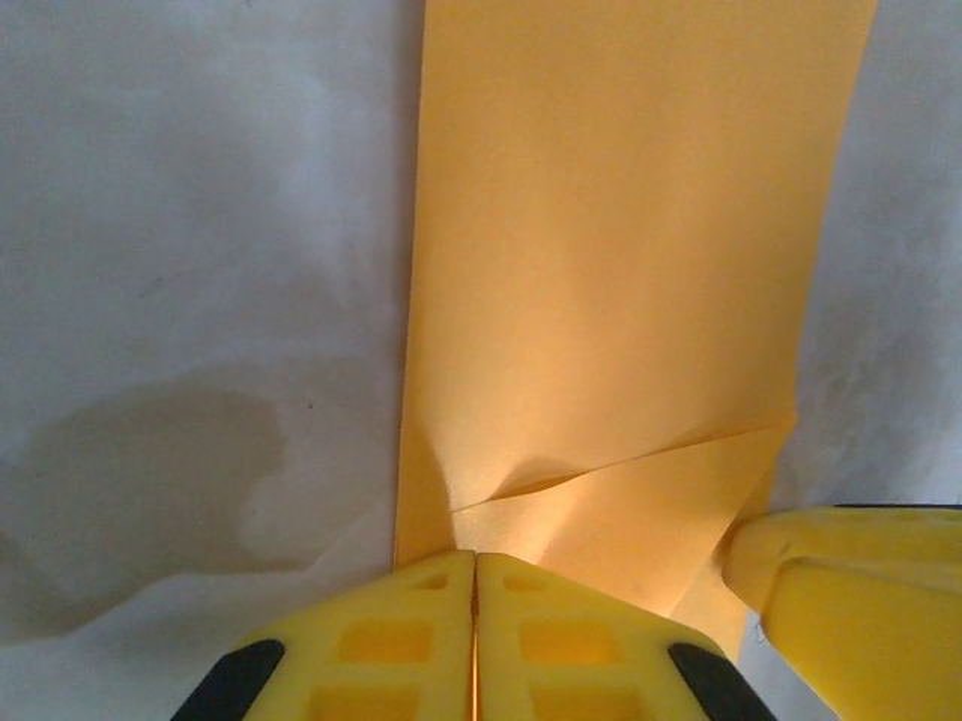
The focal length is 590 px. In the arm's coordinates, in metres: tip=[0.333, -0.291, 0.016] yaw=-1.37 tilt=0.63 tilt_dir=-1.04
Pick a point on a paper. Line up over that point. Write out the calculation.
Paper: at (632, 271)
Going straight down, the gripper lands at: (470, 576)
Gap right in the image ≈ 0.030 m
Gap up in the image ≈ 0.047 m
Image right, in the arm's axes = (cos(yaw), sin(yaw)) = (cos(-1.37), sin(-1.37)) = (0.199, -0.980)
Image up, in the arm's axes = (-sin(yaw), cos(yaw)) = (0.980, 0.199)
Move = gap right × image right + gap up × image up = 0.030 × (0.199, -0.980) + 0.047 × (0.980, 0.199) = (0.052, -0.020) m
Target = tip + move = (0.333, -0.291) + (0.052, -0.020) = (0.385, -0.311) m
Distance to move = √(0.052² + (-0.020)²) = 0.056 m
Already lined up (within 0.02 m)? 0.056 ≥ 0.02, so no
